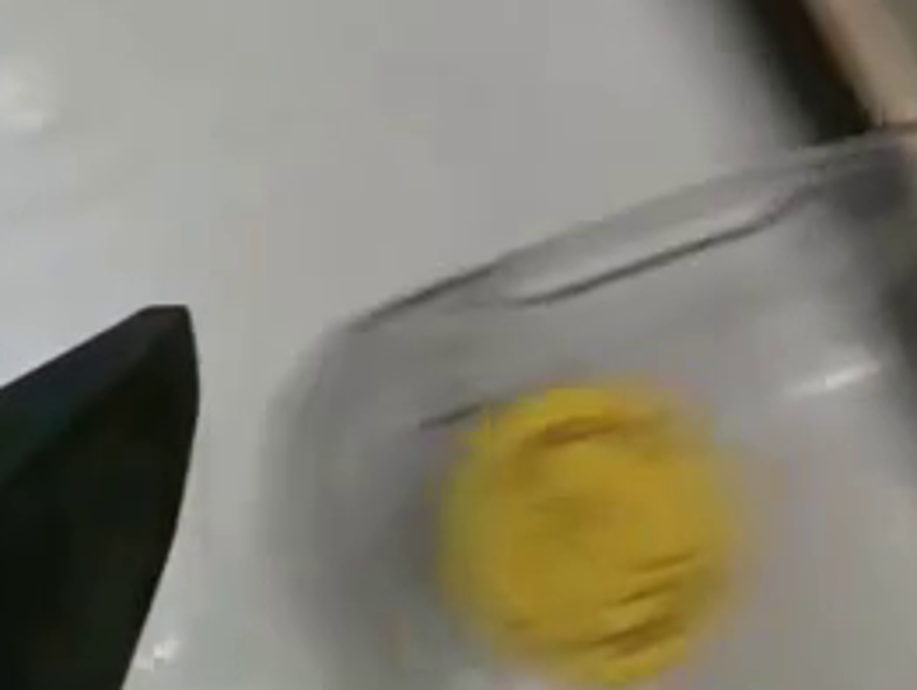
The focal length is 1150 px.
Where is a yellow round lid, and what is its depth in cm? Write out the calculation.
Pixel: (586, 506)
Endpoints: (589, 383), (589, 684)
Size in pixels = 684 - 383 = 301 px
True size ≈ 4.9 cm
Depth = focal length · true size / size in pixels = 1150 · 4.9 / 301 = 18.7 cm
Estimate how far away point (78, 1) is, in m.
0.338
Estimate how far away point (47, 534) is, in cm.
7.7
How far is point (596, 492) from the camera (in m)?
0.196
